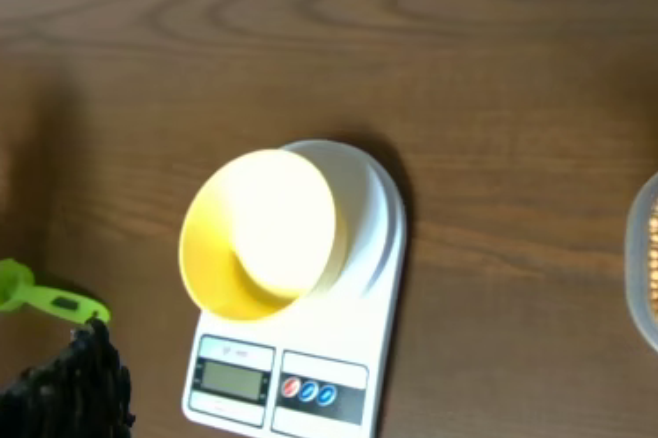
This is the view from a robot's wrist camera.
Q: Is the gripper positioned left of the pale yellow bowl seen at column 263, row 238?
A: no
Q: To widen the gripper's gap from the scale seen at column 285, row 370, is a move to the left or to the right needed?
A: right
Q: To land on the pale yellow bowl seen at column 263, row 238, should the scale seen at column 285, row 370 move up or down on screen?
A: up
